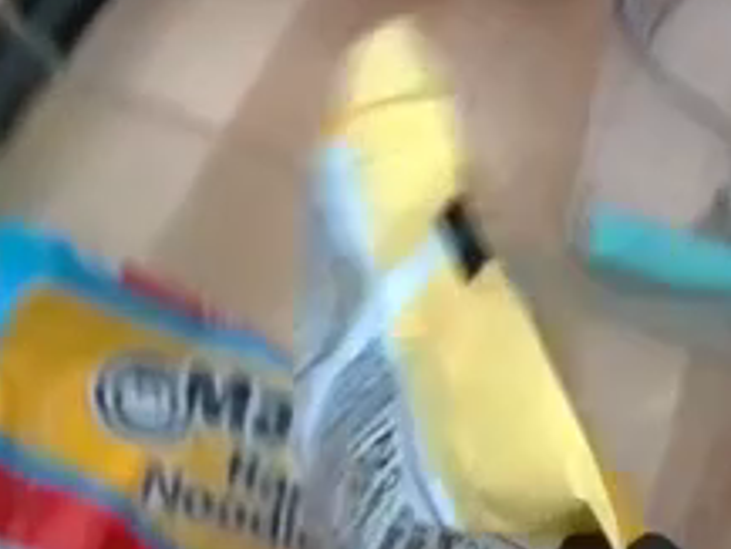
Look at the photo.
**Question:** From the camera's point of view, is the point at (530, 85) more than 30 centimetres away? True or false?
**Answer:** True.

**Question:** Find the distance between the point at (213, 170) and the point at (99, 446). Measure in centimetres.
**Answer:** 13.9

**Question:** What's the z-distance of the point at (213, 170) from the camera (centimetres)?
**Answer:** 34.9

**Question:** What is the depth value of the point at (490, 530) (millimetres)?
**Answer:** 109

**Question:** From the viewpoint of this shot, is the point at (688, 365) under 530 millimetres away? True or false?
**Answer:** True.

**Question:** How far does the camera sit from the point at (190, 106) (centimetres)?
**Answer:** 36.0

